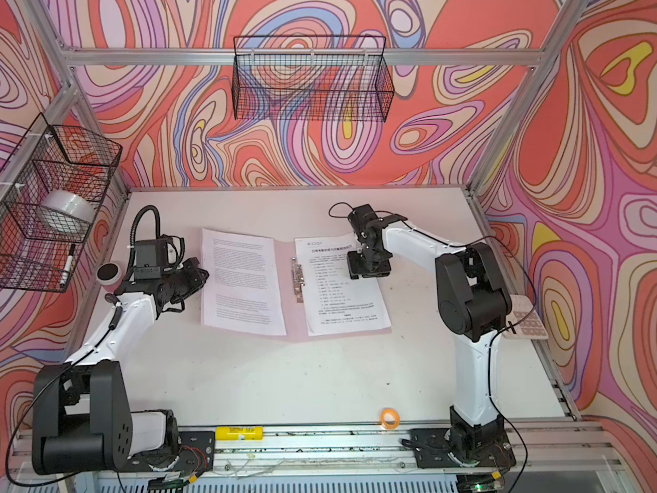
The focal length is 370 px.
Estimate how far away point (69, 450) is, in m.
0.41
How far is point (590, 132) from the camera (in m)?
0.80
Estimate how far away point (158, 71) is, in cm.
97.1
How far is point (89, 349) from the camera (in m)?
0.47
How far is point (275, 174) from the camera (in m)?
1.24
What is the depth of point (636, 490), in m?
0.71
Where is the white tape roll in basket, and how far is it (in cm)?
(69, 212), 73.5 cm
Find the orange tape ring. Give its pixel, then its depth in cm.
(387, 412), 79.0 cm
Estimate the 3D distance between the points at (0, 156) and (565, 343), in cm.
130.5
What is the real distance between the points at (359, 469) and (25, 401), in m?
0.71
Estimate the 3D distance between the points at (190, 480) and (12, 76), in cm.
89.6
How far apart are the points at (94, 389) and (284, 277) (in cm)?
62.0
